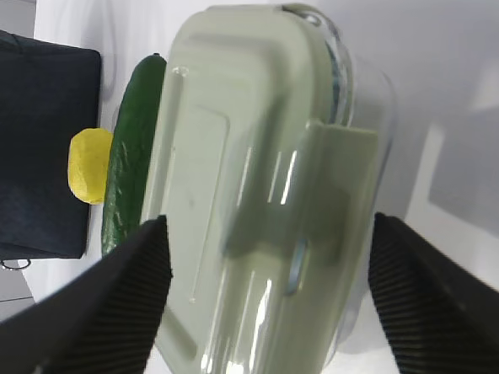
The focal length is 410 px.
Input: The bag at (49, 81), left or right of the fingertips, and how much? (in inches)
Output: Close to 8.5 inches left.
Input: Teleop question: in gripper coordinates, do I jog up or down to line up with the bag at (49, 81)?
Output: Move down.
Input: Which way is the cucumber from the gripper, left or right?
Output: left
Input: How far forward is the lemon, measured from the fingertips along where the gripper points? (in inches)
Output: Around 9.7 inches forward.
